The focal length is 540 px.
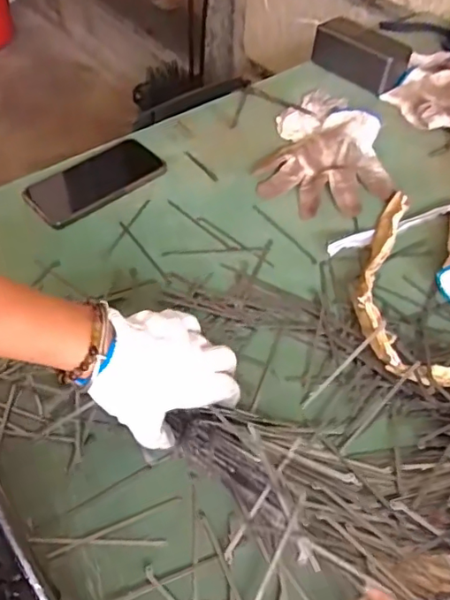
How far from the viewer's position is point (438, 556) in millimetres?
385

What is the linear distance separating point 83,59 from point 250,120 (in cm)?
150.6

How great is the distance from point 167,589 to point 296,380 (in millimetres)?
212

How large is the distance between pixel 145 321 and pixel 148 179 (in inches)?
12.13

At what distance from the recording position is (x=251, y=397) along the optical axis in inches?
18.39

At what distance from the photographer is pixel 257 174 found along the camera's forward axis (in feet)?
2.207

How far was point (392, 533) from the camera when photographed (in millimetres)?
399

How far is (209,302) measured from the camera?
538 millimetres

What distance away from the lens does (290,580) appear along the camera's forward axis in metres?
0.374

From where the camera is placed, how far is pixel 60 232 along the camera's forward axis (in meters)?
0.599

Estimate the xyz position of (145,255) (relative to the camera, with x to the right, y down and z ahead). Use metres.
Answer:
(-0.086, -0.046, 0.581)

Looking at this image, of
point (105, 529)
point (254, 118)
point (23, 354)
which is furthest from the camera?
point (254, 118)

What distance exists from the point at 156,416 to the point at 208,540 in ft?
0.331

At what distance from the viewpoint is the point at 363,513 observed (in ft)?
1.337

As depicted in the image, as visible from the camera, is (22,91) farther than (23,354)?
Yes

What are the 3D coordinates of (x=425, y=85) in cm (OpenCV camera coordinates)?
(26.7, -28.5, 79.3)

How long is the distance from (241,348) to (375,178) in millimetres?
300

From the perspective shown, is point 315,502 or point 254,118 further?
point 254,118

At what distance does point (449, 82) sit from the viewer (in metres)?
0.785

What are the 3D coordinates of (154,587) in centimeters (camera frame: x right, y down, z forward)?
(-5.0, 20.4, 35.8)

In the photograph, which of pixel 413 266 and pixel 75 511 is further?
pixel 413 266

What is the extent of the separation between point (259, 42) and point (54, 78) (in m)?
0.964

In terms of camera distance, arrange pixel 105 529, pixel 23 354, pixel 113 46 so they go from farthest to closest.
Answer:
pixel 113 46, pixel 105 529, pixel 23 354
